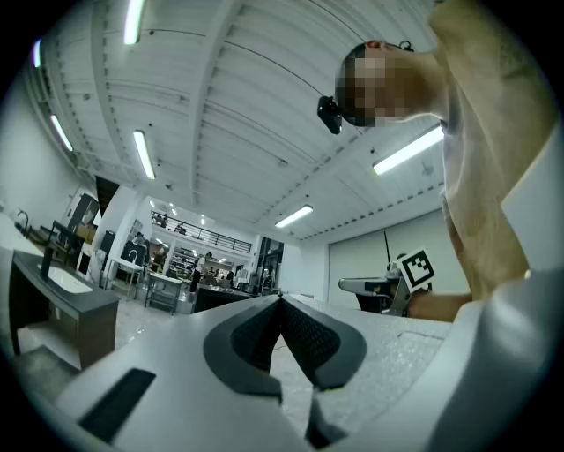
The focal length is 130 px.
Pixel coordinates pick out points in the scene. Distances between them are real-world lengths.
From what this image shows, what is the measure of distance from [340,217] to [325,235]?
3.228 ft

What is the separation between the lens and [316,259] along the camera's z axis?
417.3 cm

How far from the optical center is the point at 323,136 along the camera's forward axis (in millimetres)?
1524

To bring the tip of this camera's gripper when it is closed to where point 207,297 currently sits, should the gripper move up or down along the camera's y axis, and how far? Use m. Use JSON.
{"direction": "down", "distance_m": 0.358}

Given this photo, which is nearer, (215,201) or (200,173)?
(200,173)

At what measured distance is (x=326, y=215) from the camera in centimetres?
327.0

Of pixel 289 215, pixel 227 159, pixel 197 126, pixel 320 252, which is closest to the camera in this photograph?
pixel 197 126

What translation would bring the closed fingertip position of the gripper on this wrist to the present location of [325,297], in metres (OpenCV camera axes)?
(1.322, 2.052, 3.501)

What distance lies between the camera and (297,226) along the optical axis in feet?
13.088

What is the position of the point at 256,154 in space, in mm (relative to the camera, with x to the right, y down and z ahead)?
(-392, -1120, 1902)

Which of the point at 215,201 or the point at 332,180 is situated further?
the point at 215,201

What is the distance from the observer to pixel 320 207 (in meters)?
2.960

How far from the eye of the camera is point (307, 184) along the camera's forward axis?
2230 mm

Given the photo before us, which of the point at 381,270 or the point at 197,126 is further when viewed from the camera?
the point at 381,270

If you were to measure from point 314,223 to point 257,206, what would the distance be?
1.655 m

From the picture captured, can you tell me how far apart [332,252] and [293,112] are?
369.4 cm

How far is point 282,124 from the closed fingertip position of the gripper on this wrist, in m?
1.897

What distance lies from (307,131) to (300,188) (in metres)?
1.043

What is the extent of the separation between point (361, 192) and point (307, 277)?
10.359 feet

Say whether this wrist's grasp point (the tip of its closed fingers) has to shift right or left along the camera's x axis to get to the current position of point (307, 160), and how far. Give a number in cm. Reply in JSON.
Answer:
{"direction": "right", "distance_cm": 40.4}

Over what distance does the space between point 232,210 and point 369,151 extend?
3331mm

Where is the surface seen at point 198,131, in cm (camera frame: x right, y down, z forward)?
(-117.7, -135.6, 147.9)

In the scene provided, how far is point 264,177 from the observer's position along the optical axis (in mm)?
2330

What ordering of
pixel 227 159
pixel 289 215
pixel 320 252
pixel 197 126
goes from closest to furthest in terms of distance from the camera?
pixel 197 126 → pixel 227 159 → pixel 289 215 → pixel 320 252

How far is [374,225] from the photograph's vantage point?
9.555ft

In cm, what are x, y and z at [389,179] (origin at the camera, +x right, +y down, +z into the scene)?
(193.5, -84.9, 193.1)

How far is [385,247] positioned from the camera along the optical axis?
8.765ft
